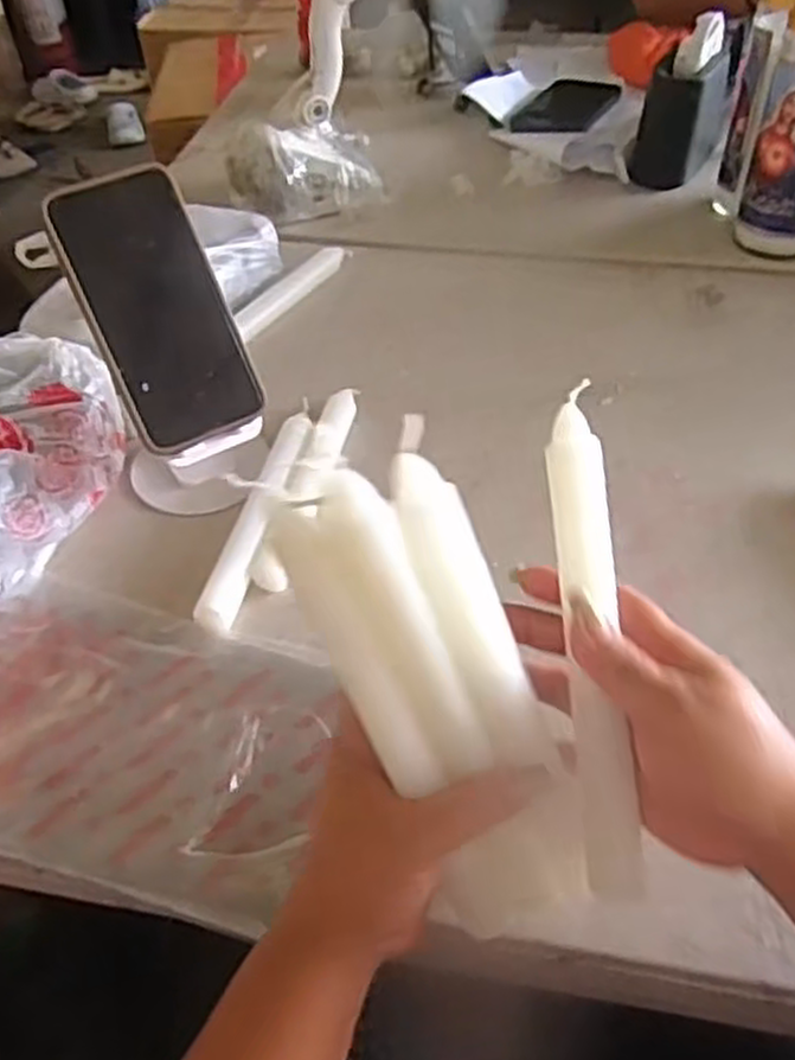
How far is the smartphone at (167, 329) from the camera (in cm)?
52.6
